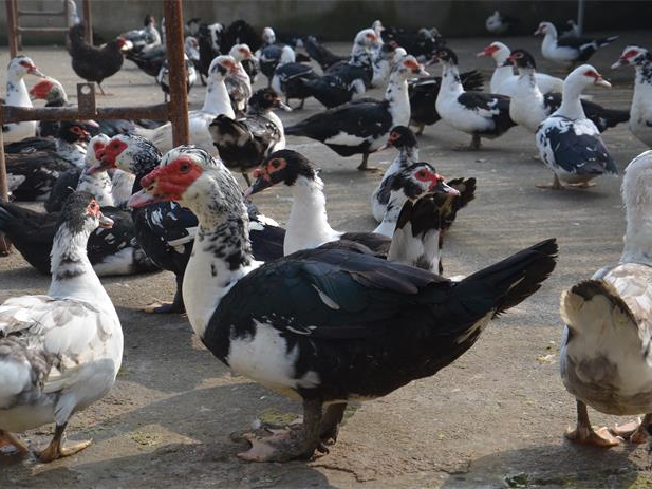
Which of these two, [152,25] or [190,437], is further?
[152,25]

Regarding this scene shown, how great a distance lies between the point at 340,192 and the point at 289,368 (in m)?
4.67

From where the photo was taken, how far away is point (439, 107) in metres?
9.82

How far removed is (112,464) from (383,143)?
5534 millimetres

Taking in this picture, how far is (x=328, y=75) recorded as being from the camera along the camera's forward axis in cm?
1177

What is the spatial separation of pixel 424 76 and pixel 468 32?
10.2m

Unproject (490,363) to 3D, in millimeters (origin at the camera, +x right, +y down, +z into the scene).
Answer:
(768, 557, 4528)

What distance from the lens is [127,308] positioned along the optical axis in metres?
5.42

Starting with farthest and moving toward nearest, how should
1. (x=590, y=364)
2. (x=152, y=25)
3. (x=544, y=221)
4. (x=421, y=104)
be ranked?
(x=152, y=25), (x=421, y=104), (x=544, y=221), (x=590, y=364)

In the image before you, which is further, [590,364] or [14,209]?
[14,209]

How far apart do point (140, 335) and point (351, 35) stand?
50.5 feet

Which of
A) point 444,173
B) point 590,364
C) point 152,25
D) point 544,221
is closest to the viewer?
point 590,364

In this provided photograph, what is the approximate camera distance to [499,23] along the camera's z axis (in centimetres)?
1938

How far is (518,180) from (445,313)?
5.22 meters

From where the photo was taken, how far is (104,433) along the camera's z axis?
3873mm

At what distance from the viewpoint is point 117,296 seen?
18.5 feet

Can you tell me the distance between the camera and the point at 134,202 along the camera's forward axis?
3.87 meters

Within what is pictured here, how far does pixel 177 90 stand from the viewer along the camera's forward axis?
605cm

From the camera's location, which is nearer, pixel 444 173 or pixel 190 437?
pixel 190 437

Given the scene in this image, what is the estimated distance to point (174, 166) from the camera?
12.5 ft

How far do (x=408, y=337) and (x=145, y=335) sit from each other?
2.01 meters

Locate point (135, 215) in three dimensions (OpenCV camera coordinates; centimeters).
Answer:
(-104, -16, 531)

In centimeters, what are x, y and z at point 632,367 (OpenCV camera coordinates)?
(104, 42, 331)
